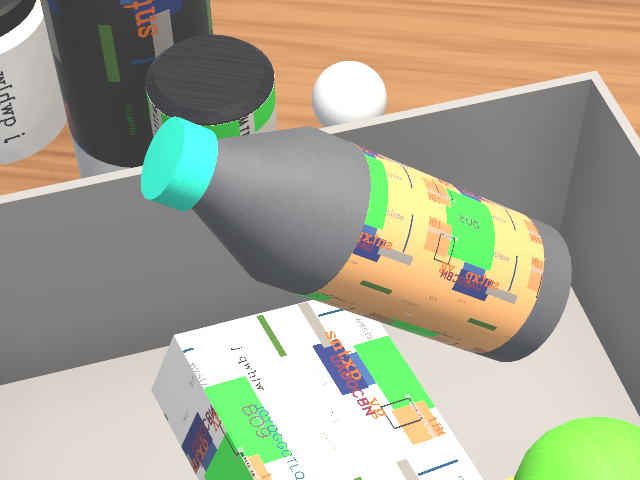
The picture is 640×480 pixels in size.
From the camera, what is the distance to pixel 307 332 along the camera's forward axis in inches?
18.89

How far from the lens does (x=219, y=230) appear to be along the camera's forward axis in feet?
1.446

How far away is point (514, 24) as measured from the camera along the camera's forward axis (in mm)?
737

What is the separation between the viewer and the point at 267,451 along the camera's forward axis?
437 millimetres

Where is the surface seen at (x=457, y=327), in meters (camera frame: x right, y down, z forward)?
(0.052, 0.033, 0.479)

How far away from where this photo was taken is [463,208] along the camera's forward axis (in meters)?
0.471

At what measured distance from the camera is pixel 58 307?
1.792 feet

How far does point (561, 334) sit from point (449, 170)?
4.00 inches

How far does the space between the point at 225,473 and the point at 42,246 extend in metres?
0.132

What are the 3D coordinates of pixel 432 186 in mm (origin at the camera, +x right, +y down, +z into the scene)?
(42, -20, 468)

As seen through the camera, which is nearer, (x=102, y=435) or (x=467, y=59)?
(x=102, y=435)

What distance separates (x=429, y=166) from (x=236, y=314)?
0.116 m

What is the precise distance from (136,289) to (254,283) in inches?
2.14

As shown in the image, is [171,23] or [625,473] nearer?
[625,473]

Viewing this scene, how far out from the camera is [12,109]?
637mm

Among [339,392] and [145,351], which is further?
[145,351]

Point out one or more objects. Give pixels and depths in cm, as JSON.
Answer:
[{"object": "bottle", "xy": [368, 235], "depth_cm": 44.2}]

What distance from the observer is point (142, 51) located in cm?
55.6
